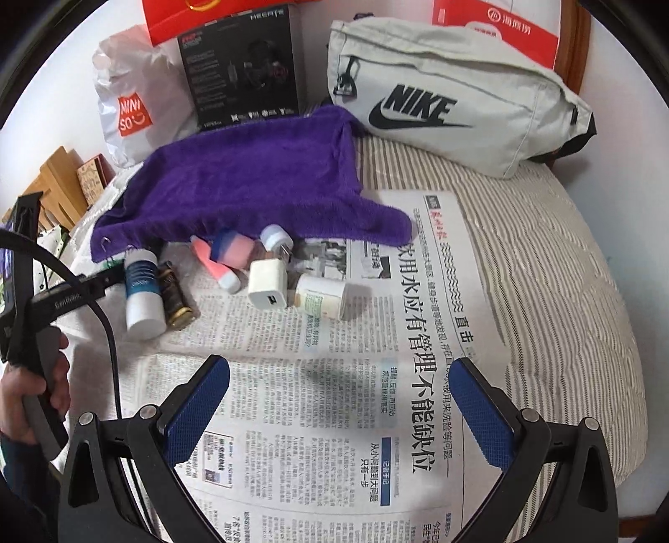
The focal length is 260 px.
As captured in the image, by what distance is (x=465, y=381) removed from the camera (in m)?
0.090

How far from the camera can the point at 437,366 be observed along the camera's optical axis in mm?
176

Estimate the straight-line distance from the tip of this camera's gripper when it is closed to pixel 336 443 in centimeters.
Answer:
7.3

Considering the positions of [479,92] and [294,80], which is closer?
[479,92]

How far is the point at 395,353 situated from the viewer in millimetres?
185

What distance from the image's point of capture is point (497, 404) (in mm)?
68

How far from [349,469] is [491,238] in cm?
25.3

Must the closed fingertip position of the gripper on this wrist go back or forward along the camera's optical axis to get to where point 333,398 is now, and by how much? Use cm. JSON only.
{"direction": "forward", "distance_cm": 4.3}

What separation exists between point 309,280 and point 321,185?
14.2 centimetres

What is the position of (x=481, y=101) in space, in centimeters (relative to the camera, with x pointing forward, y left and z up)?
(21.8, -17.2, 22.2)

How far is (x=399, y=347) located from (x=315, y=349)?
0.064 meters

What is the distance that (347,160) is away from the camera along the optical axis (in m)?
0.260

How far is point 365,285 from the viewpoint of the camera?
219 millimetres

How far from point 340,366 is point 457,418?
3.75 inches

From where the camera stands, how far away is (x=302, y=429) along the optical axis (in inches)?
6.22

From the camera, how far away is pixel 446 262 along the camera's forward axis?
0.221 metres

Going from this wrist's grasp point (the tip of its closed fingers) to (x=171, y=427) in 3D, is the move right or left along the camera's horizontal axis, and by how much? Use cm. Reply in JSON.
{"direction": "left", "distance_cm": 5.3}

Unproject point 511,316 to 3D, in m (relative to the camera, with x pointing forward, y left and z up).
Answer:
(0.195, -0.155, -0.029)

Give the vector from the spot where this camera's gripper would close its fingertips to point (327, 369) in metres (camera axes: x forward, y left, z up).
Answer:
(0.053, 0.010, -0.026)

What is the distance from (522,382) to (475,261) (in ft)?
0.398

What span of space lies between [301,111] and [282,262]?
1.210 feet

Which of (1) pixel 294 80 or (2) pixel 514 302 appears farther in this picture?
(1) pixel 294 80

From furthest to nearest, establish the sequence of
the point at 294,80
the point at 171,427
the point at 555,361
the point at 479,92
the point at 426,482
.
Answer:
the point at 294,80
the point at 479,92
the point at 555,361
the point at 426,482
the point at 171,427

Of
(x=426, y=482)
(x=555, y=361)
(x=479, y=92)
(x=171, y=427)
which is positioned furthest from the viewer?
(x=479, y=92)

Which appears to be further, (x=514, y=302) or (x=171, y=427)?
(x=514, y=302)

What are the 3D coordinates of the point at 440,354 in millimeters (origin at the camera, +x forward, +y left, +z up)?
(181, -76, -53)

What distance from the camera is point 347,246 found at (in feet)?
0.794
